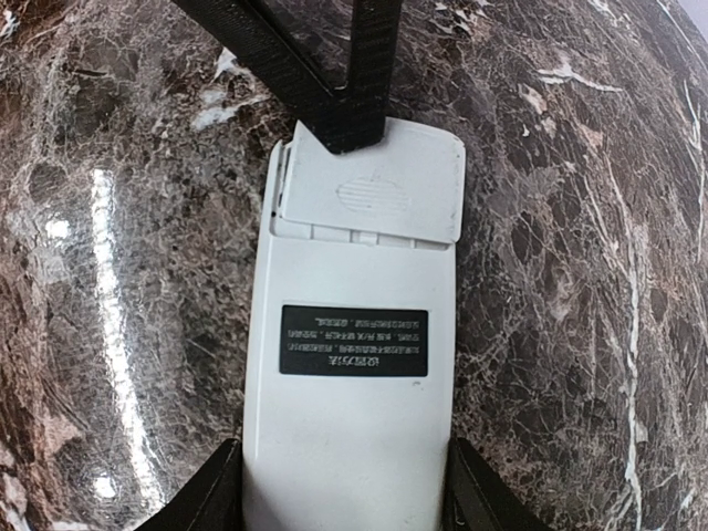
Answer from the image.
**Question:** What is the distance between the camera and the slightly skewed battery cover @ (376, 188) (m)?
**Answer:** 0.099 m.

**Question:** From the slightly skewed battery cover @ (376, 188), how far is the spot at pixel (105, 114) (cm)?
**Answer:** 10.3 cm.

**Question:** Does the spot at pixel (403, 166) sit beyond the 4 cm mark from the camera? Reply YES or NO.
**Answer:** YES.

